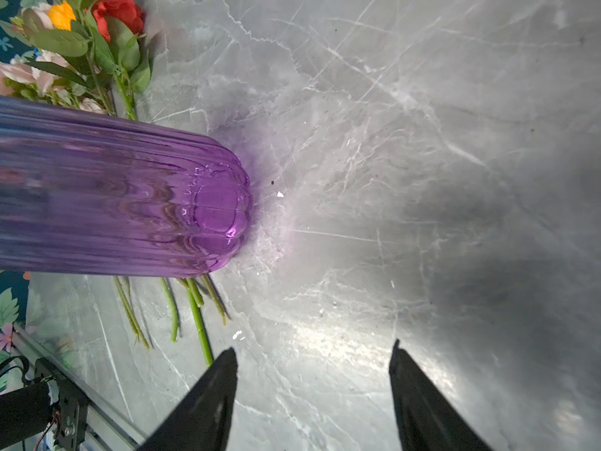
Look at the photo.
(1) Should a stitched panorama frame go on the right or left edge to reveal more space on the side of the gripper opposite the vase?
Solution: right
(2) Suppose you stand behind the camera facing the same way. Which shoulder, right or left, is the vase closer to?
Solution: left
